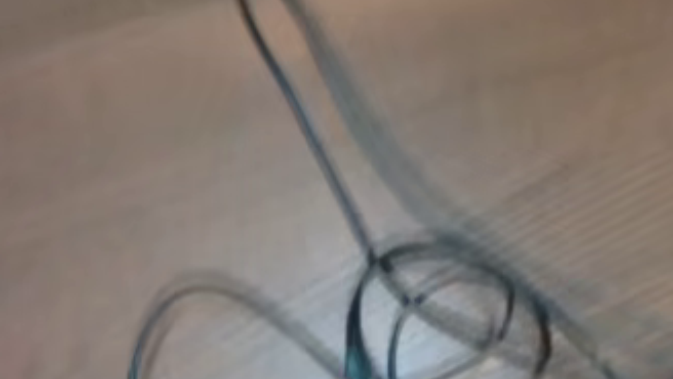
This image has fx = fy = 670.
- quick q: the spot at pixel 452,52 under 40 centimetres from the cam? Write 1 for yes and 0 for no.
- 0
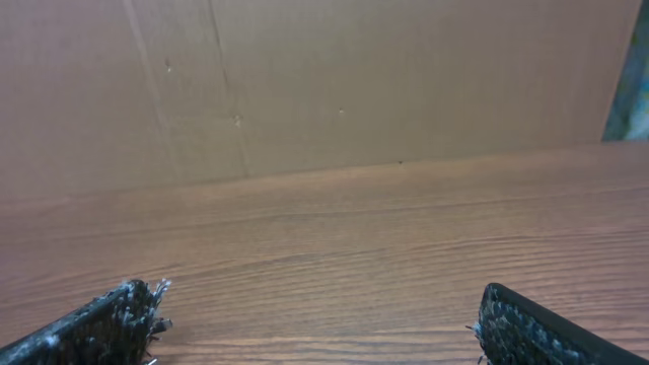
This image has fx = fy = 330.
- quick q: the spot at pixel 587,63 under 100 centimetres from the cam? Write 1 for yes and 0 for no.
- 1
